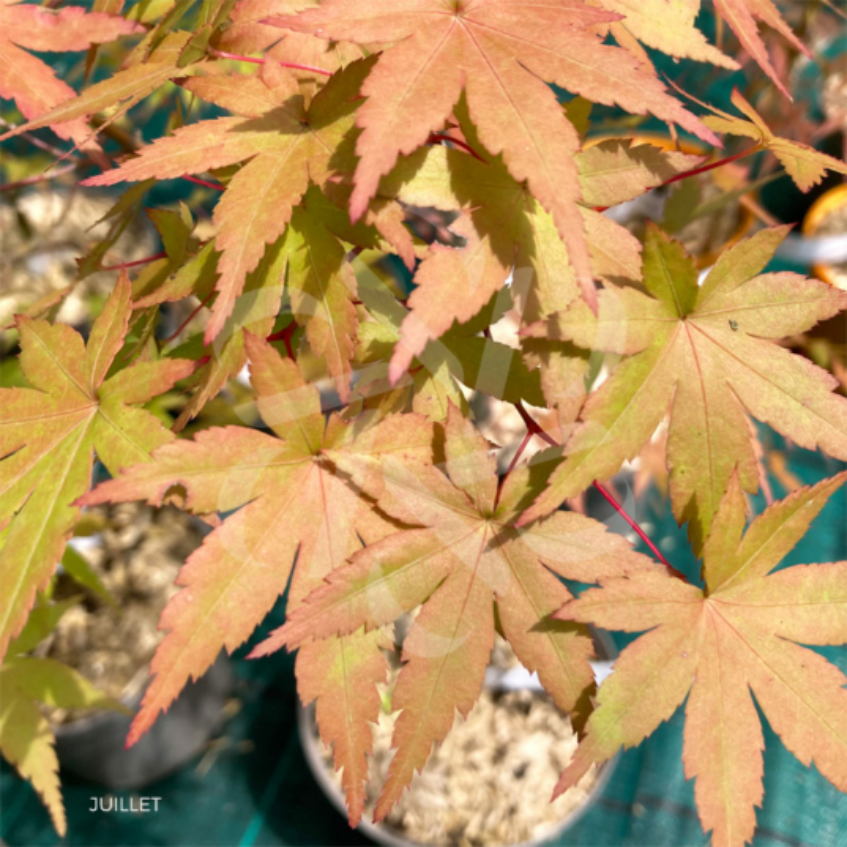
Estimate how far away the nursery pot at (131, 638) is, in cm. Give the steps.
Edges: (117, 504), (149, 784)
Actual size: about 12.3 cm
Size in pixels = sqrt((149 - 117)^2 + (784 - 504)^2) = 282 px
Focal length: about 1190 px
Distance from the camera = focal length * actual size / size in pixels = 1190 * 12.3 / 282 = 51.9 cm
